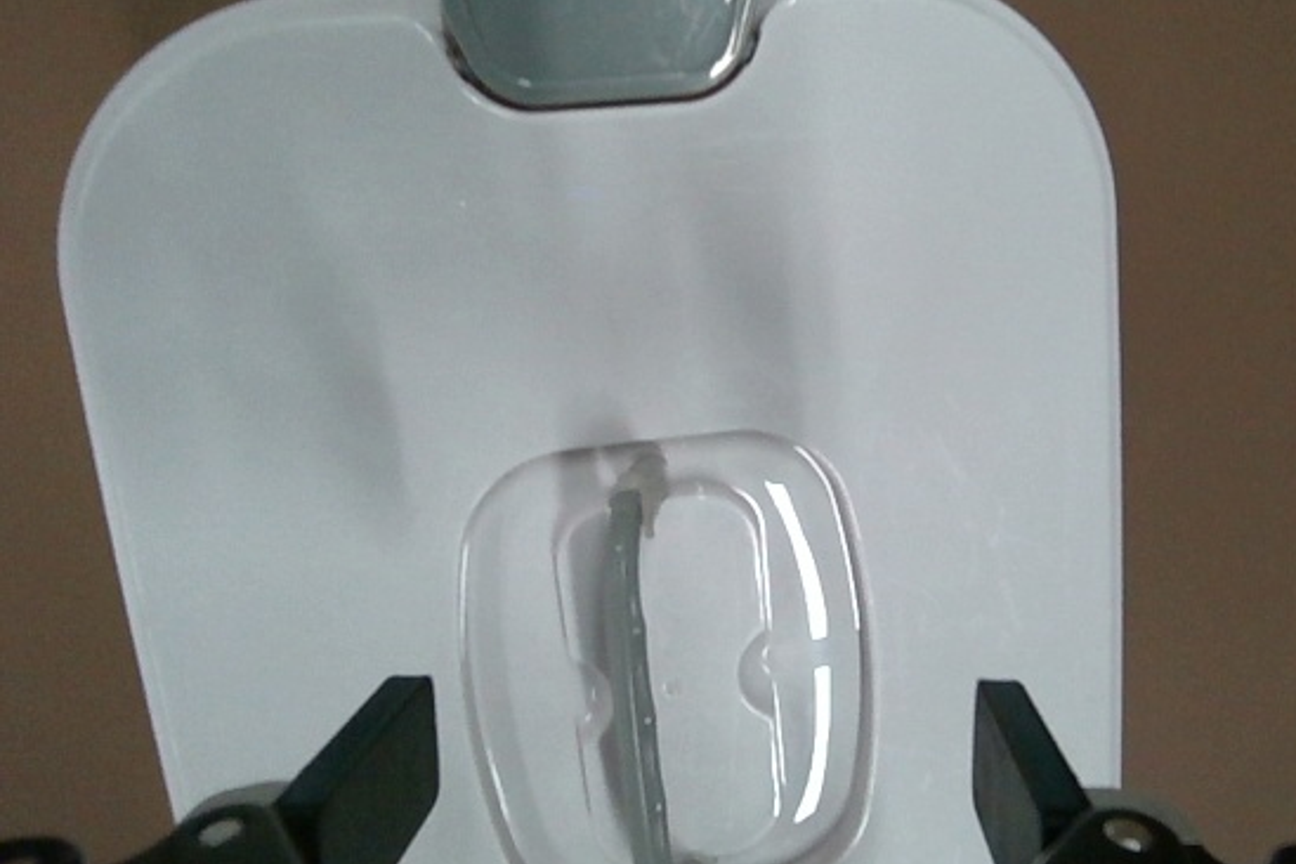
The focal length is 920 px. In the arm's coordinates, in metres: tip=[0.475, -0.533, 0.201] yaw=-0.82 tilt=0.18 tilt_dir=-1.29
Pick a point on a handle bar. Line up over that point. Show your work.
Handle bar: pixel (633, 683)
Where the gripper would land: (682, 607)
Offset right in the picture ≈ -0.012 m
Offset up in the picture ≈ -0.017 m
Picture right, in the arm's axes = (cos(yaw), sin(yaw)) = (cos(-0.82), sin(-0.82)) = (0.682, -0.731)
Picture up, in the arm's axes = (-sin(yaw), cos(yaw)) = (0.731, 0.682)
Move = offset right × picture right + offset up × picture up = -0.012 × (0.682, -0.731) + (-0.017) × (0.731, 0.682) = (-0.021, -0.003) m
Goal = tip + move = (0.475, -0.533) + (-0.021, -0.003) = (0.454, -0.536) m
Length of the move = √((-0.021)² + (-0.003)²) = 0.021 m
Lined up before moving (within 0.02 m)? 0.021 ≥ 0.02, so no
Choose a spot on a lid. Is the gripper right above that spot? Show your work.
Lid: pixel (593, 279)
Where the gripper would land: (682, 607)
Offset right in the picture ≈ -0.017 m
Offset up in the picture ≈ 0.079 m
Picture right, in the arm's axes = (cos(yaw), sin(yaw)) = (cos(-0.82), sin(-0.82)) = (0.682, -0.731)
Picture up, in the arm's axes = (-sin(yaw), cos(yaw)) = (0.731, 0.682)
Move = offset right × picture right + offset up × picture up = -0.017 × (0.682, -0.731) + 0.079 × (0.731, 0.682) = (0.046, 0.066) m
Goal = tip + move = (0.475, -0.533) + (0.046, 0.066) = (0.521, -0.467) m
Length of the move = √(0.046² + 0.066²) = 0.080 m
Lined up (within 0.02 m)? 0.080 ≥ 0.02, so no
